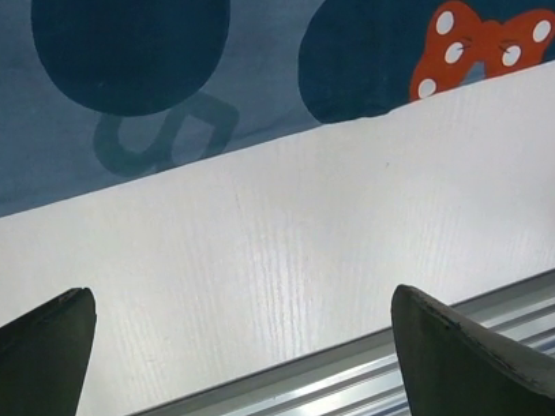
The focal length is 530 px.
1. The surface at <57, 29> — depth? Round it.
18 cm
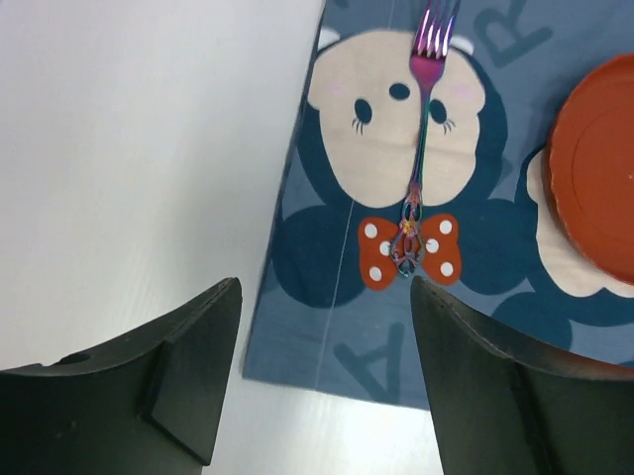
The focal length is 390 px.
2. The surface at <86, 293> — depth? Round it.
24 cm
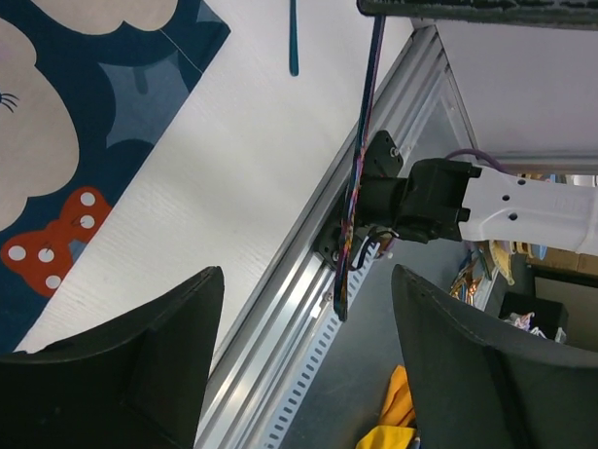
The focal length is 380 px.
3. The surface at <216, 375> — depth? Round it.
38 cm
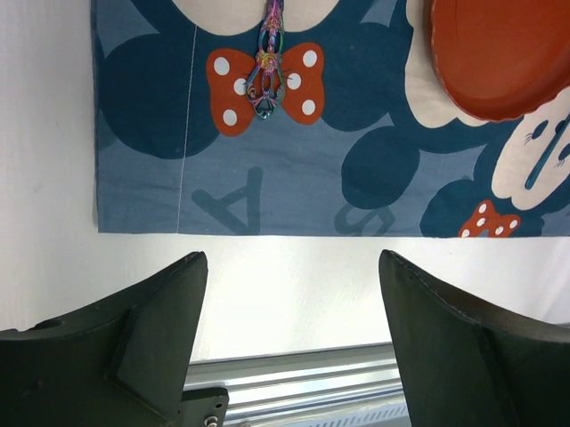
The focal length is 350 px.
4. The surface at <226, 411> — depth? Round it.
36 cm
